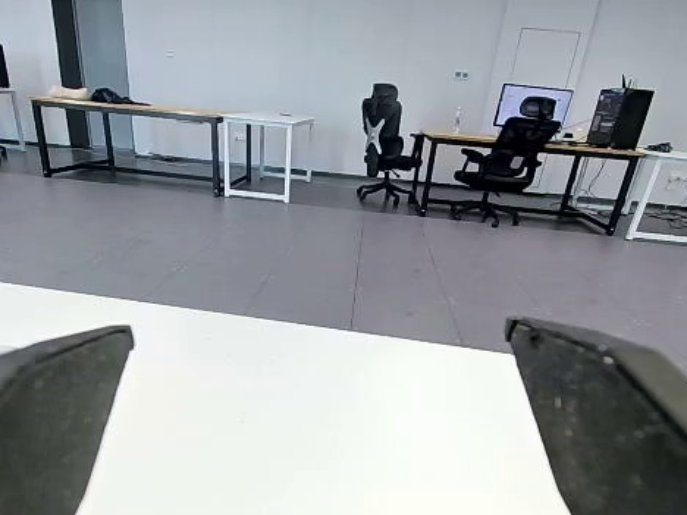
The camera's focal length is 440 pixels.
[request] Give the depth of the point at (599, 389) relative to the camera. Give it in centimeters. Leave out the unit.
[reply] 6.8
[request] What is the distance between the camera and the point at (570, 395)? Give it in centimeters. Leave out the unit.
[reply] 7.6
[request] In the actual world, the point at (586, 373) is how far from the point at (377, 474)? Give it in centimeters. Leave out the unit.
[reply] 21.2
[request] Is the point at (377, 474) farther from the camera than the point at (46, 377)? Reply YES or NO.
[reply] YES
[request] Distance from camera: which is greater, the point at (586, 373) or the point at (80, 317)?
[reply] point at (80, 317)
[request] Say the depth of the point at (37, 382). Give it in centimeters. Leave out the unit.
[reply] 6.5
